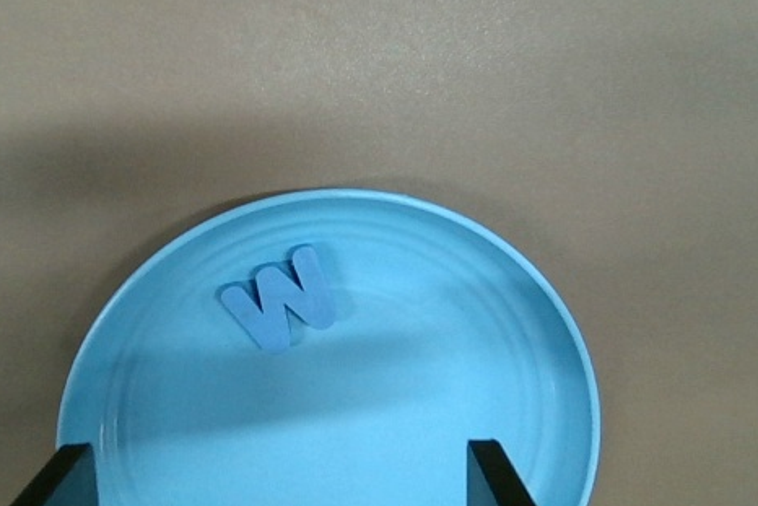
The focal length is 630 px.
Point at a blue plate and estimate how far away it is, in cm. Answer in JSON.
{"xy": [278, 444], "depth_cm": 24.6}
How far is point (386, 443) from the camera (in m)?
0.249
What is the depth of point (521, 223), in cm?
24.2
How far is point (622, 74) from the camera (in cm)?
23.5
